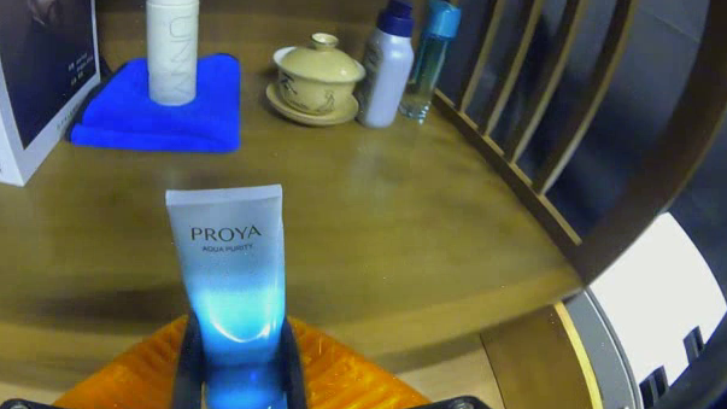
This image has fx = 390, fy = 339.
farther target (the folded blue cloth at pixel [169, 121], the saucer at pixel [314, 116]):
saucer
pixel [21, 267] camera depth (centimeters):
15.6
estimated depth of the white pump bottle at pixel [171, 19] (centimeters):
23.3
